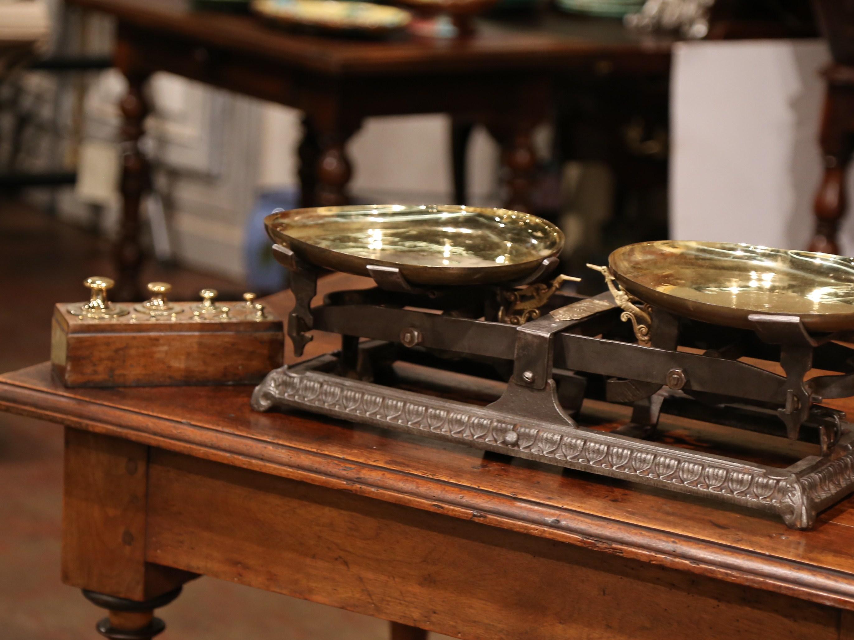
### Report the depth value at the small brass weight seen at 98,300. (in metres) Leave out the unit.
1.7

